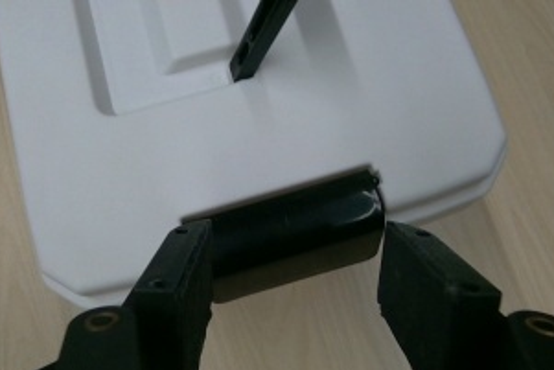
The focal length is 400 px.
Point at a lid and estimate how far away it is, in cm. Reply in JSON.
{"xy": [144, 166], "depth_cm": 14.0}
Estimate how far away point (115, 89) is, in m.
0.152
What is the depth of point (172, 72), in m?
0.152
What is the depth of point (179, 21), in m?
0.154
